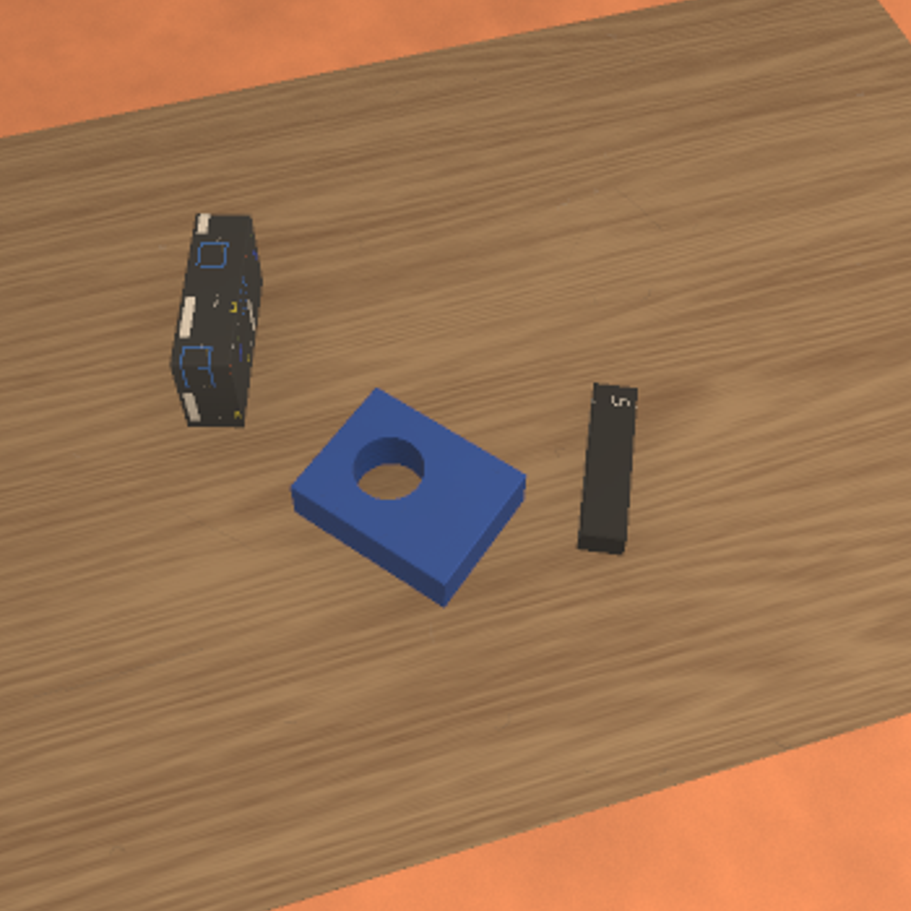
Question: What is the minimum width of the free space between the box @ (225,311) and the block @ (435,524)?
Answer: 0.041 m

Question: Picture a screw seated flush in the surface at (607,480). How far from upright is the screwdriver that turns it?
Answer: 0 degrees

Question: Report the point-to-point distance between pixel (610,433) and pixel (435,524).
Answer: 0.082 m

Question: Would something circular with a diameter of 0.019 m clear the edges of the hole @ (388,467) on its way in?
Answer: yes

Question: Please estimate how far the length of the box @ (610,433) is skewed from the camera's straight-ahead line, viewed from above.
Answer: 7 degrees

